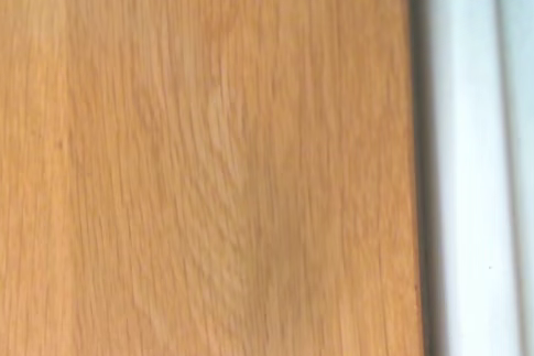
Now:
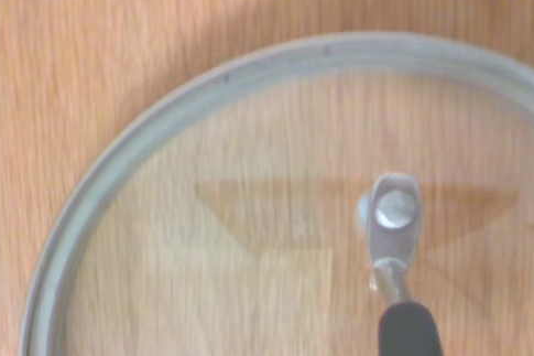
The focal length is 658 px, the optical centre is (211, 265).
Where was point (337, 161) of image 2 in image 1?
out of view
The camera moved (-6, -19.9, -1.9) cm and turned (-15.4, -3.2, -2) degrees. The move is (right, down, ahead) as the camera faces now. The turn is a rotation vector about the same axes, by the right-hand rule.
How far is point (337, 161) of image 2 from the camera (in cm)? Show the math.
In image 1: out of view, so can't triangulate
Estimated depth: about 16.6 cm
